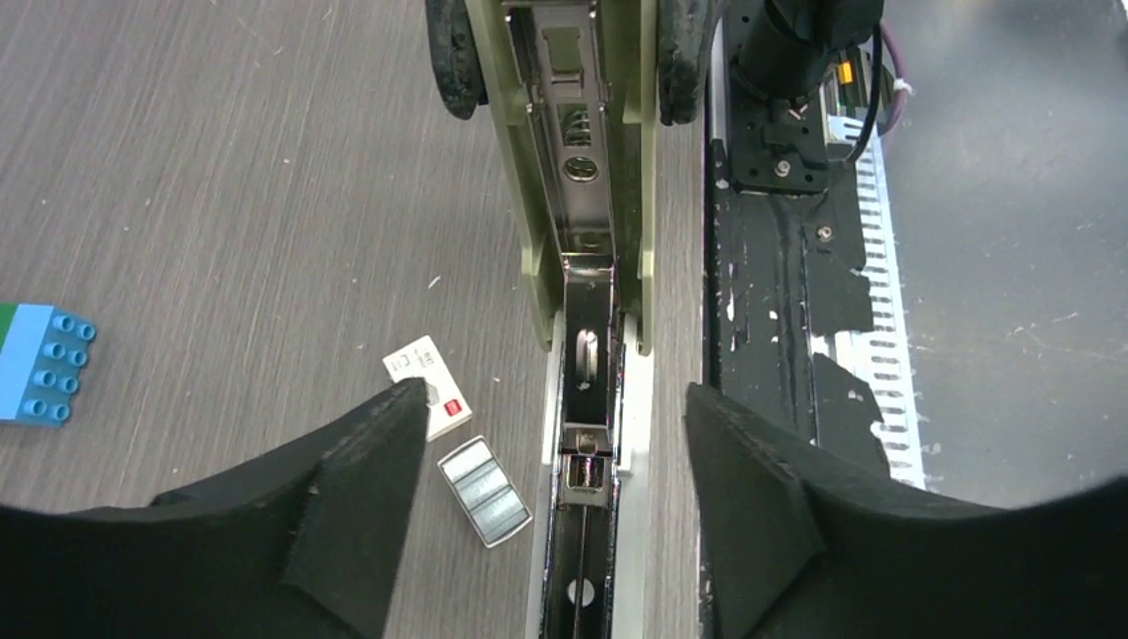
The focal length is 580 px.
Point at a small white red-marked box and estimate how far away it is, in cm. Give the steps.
Position in the image: (417, 360)
Edge pixels: (404, 346), (450, 429)
Apparent span = √((450 - 404)² + (429 - 346)²) = 95 px
Physical span ≈ 5.6 cm
Distance = focal length · physical span / apparent span = 580 · 5.6 / 95 = 34.2 cm
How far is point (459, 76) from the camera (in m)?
0.092
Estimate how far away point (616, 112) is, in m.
0.097
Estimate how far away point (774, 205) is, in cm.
40.7
